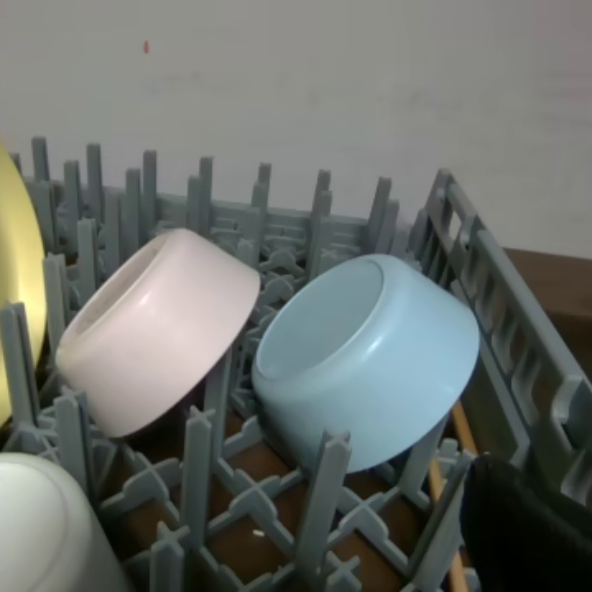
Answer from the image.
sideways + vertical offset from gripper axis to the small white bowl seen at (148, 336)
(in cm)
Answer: Left by 3.1 cm, then down by 4.8 cm
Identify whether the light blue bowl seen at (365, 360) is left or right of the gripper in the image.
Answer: Right
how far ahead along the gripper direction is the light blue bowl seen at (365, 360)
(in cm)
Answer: Roughly 12.1 cm
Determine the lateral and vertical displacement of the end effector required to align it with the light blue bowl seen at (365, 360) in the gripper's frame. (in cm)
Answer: Right by 6.2 cm, then down by 5.2 cm
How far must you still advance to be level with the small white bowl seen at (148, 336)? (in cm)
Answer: Roughly 13.5 cm
